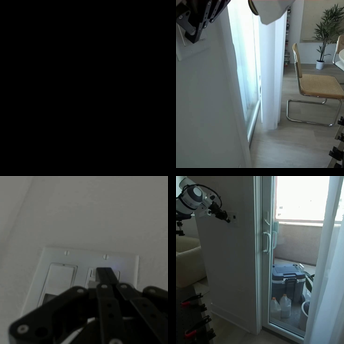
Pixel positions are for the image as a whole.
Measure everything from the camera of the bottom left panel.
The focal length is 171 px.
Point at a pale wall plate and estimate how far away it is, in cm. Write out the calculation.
Position in the image: (82, 256)
Opposite edges: (32, 282), (136, 254)
Size in pixels = sqrt((136 - 32)**2 + (282 - 254)**2) = 108 px
Real size ~ 12.2 cm
Distance from the camera = focal length * real size / size in pixels = 171 * 12.2 / 108 = 19.3 cm
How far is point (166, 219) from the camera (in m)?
0.20
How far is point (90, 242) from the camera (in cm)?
21.1
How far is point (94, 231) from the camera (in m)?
0.22
